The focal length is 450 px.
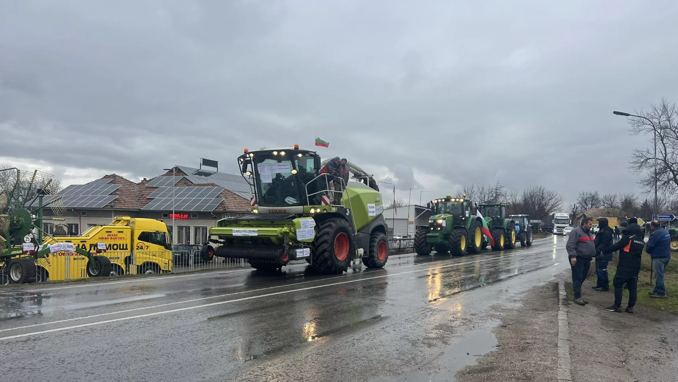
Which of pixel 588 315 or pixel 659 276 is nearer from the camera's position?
pixel 588 315

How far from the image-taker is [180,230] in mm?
32221

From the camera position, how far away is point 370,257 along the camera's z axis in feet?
49.3

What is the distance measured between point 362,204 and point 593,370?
33.3 ft

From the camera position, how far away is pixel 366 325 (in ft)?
22.2

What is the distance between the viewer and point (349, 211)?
45.9 ft

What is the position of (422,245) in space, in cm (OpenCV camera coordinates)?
(427, 280, 2298)

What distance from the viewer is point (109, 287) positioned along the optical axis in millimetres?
10406

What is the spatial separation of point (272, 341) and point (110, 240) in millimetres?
15082

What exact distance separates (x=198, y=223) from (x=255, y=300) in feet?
79.8

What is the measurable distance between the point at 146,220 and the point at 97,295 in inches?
447

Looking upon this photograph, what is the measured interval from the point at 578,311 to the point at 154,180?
123ft

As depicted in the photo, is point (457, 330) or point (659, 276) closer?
point (457, 330)

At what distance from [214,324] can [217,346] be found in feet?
3.87

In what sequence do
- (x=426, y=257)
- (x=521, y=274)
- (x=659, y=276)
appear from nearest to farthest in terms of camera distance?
(x=659, y=276), (x=521, y=274), (x=426, y=257)

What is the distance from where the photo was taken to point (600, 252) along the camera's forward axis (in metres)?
10.2

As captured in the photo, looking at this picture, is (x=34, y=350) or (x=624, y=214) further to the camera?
(x=624, y=214)

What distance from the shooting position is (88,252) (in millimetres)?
15080

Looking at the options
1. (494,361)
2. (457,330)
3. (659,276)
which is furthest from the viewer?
(659,276)

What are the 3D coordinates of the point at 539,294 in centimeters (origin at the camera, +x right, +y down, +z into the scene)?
(455, 234, 1018)

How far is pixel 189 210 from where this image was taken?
100 feet

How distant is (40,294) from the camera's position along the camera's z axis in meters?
9.27

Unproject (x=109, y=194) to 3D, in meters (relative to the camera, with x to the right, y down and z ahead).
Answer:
(-17.35, 0.28, 33.88)
